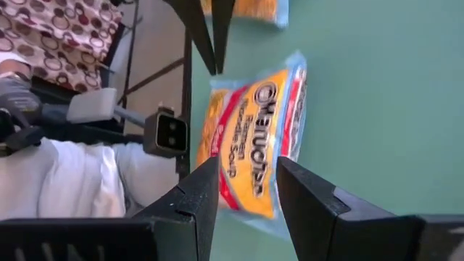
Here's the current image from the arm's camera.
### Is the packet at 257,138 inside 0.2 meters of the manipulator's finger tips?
yes

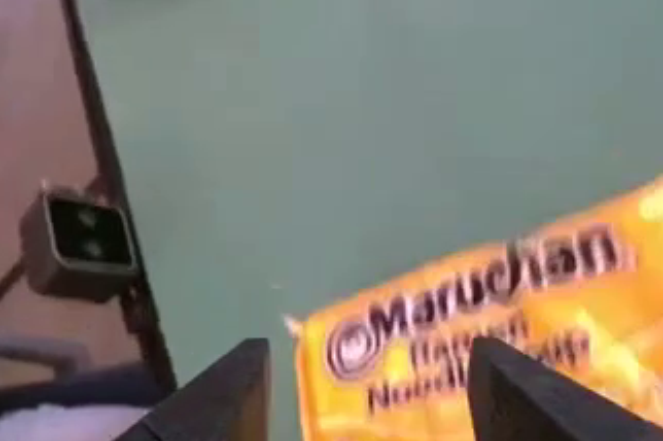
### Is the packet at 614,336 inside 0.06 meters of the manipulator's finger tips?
no

